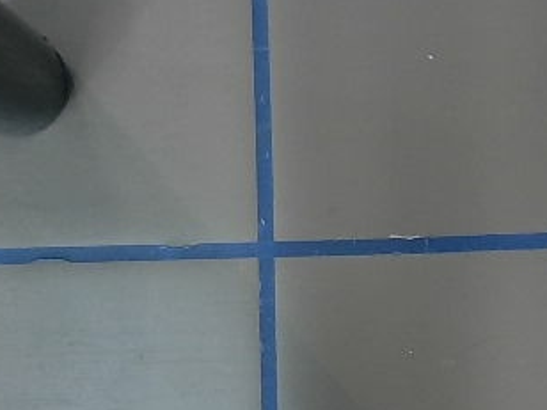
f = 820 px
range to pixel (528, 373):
50 centimetres
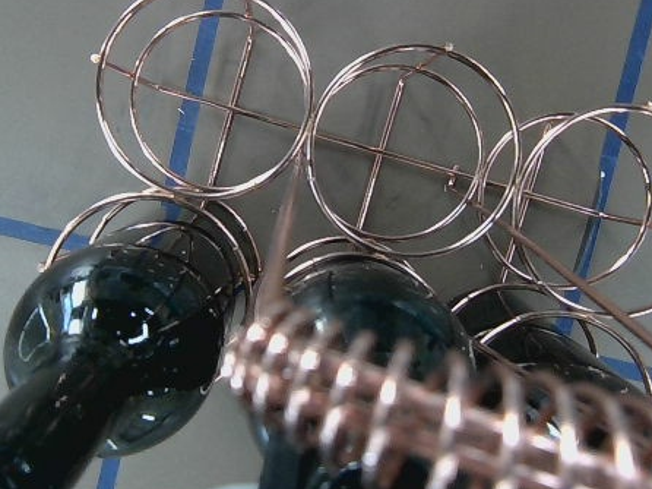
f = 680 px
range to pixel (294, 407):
14 centimetres
